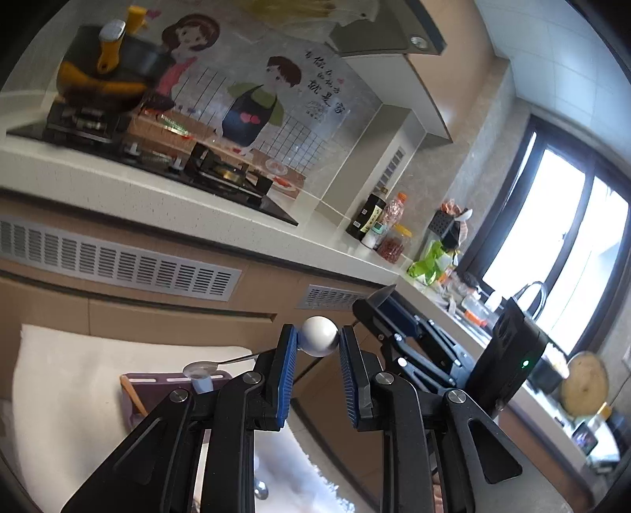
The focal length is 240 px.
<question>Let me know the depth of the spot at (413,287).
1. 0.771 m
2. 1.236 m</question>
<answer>1</answer>
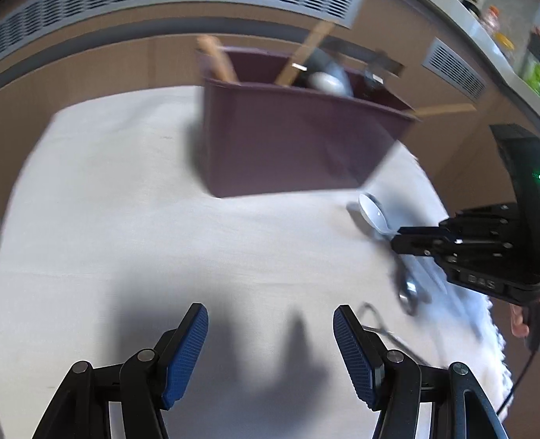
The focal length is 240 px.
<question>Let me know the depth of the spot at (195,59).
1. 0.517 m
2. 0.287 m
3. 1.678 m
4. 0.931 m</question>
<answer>2</answer>
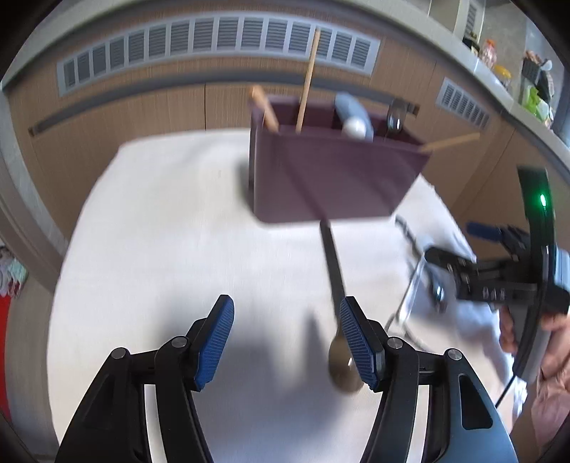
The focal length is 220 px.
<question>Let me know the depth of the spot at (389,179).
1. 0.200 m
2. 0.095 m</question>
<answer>1</answer>
